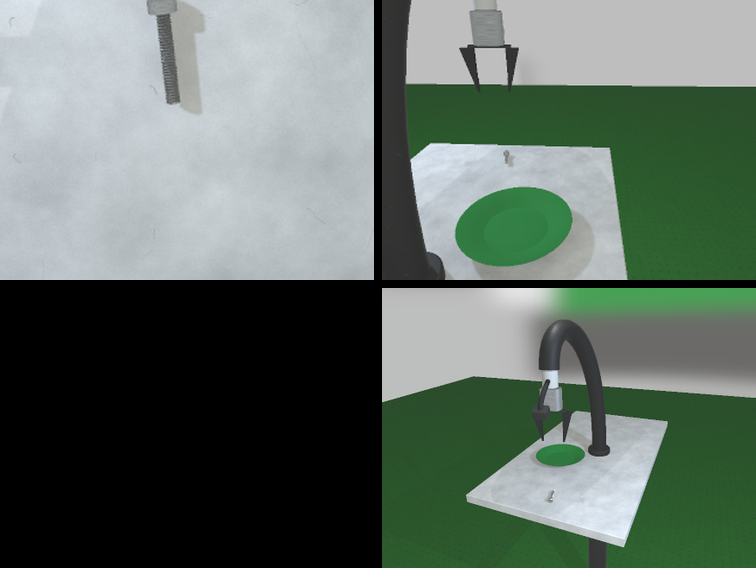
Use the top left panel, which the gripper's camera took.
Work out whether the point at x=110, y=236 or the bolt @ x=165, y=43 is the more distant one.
The point at x=110, y=236

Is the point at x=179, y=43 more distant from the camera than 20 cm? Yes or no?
Yes

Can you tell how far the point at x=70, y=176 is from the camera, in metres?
Approx. 0.316 m

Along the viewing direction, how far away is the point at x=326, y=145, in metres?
Approx. 0.317 m

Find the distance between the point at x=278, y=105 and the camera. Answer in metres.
Approx. 0.307 m

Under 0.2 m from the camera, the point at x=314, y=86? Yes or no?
No

